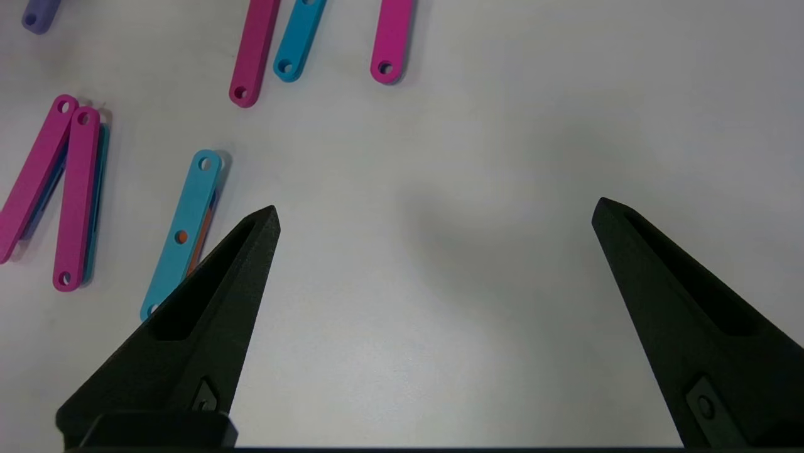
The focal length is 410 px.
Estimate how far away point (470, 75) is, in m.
0.260
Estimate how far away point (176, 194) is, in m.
0.281
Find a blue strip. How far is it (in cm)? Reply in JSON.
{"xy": [196, 199], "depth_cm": 26.5}
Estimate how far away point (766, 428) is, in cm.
6.4
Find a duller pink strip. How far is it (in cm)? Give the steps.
Position in the image: (389, 55)
Edge pixels: (375, 38), (407, 43)
Size in the image = sqrt((407 - 375)**2 + (43 - 38)**2) = 32 px
Real size ~ 2.1 cm
Depth = focal length * real size / size in the image = 410 * 2.1 / 32 = 26.9 cm
